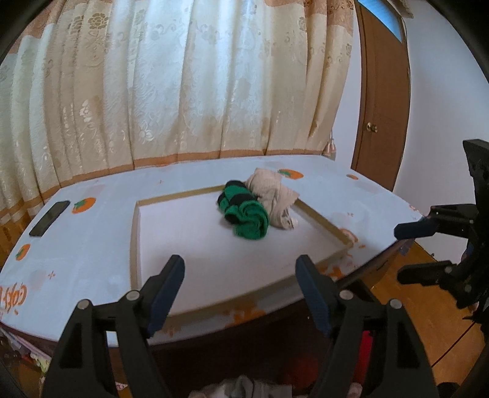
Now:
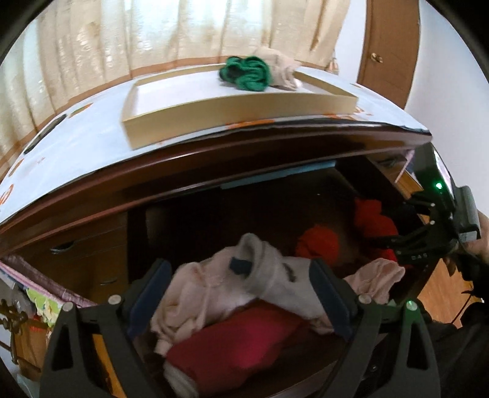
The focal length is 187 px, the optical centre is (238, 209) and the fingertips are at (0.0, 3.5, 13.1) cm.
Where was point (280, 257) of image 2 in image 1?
[267, 389]
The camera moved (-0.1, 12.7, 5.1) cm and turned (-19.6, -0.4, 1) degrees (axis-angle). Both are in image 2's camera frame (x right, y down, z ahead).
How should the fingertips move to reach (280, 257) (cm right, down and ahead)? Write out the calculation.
Same point in image 1: (267, 389)
Lens distortion: too large to triangulate
Depth: about 18.2 cm
Right of the camera: about 4.3 cm
Down from the camera: about 4.9 cm
Offset = (right, down, depth) - fingertips = (4.3, 4.9, 18.2) - (0.0, 3.5, 13.1) = (4.3, 1.4, 5.1) cm
Is that point where the fingertips would close? no
